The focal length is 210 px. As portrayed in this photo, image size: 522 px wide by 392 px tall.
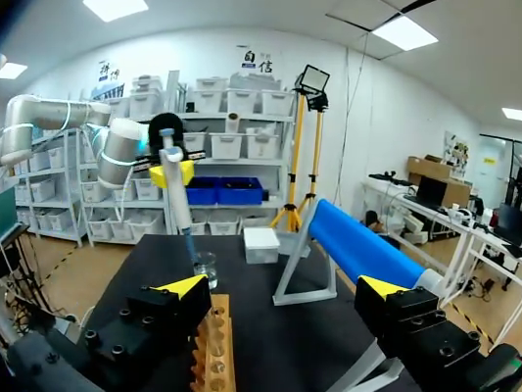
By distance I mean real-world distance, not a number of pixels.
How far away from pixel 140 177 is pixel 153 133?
7.116 feet

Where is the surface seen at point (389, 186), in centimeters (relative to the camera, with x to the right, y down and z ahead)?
(134.3, -11.3, 187.8)

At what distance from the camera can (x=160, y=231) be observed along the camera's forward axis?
2063 millimetres

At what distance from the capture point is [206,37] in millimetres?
1915

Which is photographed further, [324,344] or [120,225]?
[120,225]

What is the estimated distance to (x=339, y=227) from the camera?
0.983ft

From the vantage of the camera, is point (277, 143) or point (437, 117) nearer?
point (277, 143)

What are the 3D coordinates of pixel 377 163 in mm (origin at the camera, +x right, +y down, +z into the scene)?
(1666, -497, 2623)

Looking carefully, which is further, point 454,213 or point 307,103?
point 307,103

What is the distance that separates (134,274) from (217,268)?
10.52 inches

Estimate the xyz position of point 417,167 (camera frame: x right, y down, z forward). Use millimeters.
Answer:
(2315, -470, 2420)

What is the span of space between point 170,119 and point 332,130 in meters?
2.444

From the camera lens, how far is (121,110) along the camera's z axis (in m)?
1.618

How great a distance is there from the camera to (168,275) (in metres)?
0.531

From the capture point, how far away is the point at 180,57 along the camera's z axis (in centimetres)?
194.3

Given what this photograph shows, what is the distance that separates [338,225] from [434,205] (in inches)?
73.71

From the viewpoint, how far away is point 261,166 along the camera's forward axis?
2454 mm

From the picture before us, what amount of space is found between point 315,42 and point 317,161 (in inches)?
65.37

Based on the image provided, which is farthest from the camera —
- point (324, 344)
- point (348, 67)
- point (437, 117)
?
point (437, 117)

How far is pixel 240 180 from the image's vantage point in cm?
236.9

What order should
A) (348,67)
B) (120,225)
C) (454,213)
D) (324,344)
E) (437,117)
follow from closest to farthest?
(324,344) → (454,213) → (120,225) → (348,67) → (437,117)

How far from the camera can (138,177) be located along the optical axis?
209.6cm

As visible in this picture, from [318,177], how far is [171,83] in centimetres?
201.8
